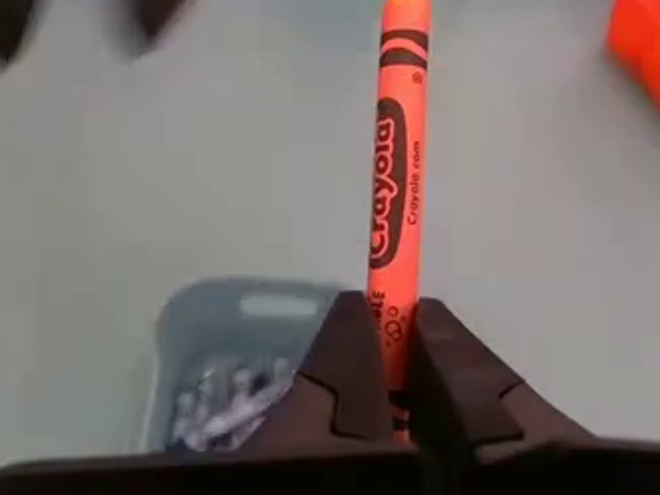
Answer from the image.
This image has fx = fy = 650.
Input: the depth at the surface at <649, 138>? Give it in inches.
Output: 17.6in
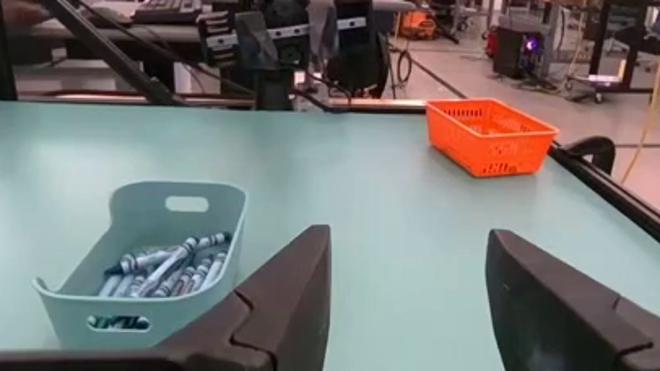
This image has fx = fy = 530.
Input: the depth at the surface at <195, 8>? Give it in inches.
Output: 47.1in
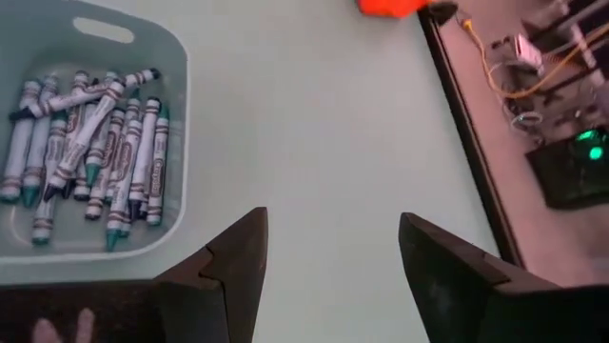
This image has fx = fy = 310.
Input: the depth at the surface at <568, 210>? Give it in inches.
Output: 90.0in
